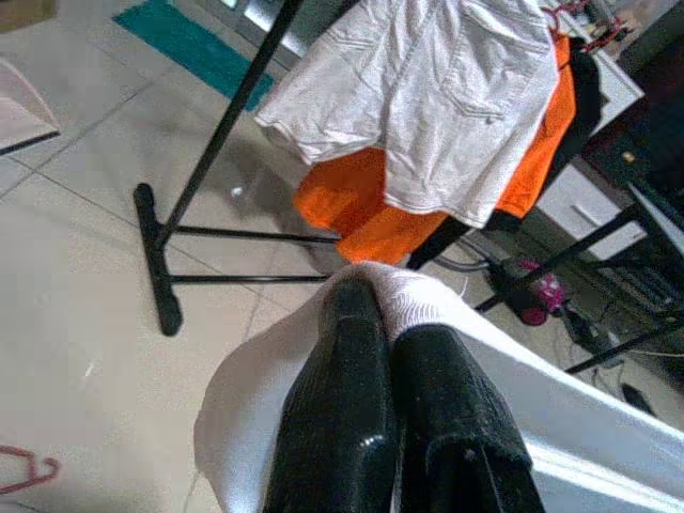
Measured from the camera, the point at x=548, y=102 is 77 cm away.
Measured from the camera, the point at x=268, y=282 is 108 cm away.
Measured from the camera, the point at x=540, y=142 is 83 cm away.
